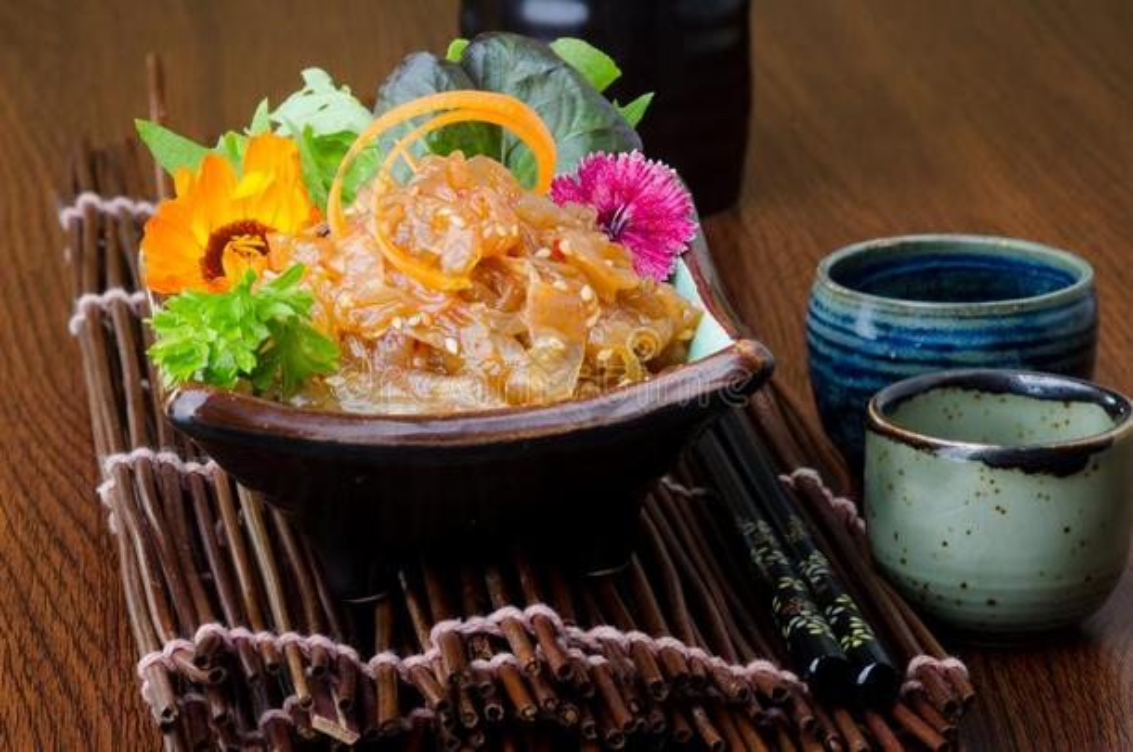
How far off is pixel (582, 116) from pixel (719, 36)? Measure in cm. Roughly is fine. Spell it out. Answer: twenty-four centimetres
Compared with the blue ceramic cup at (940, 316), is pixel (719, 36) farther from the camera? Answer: yes
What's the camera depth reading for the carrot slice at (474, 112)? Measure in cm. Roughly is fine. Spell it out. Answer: seventy-four centimetres
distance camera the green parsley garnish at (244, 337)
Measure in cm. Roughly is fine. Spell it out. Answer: sixty-six centimetres
